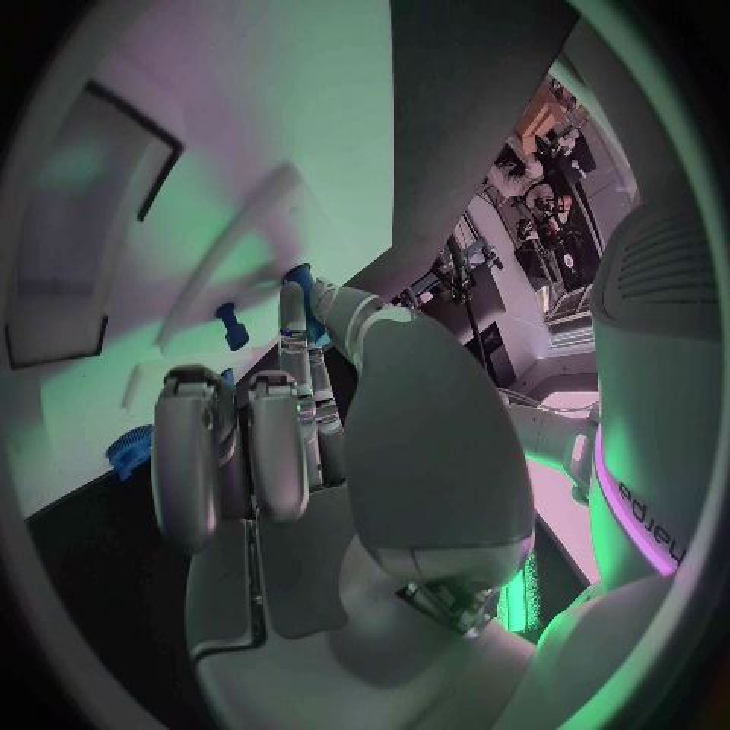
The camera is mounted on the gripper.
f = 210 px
(1) Guess how far the point at (335, 195) is from the lens.
[A] 0.055m [B] 0.096m
Solution: B
(2) What's the camera's distance to the point at (247, 303)?
[A] 0.117m [B] 0.035m [C] 0.064m
Solution: A
(3) What distance separates the point at (523, 320) from the camera?
[A] 6.909m [B] 4.170m [C] 1.519m [D] 2.517m
Solution: D
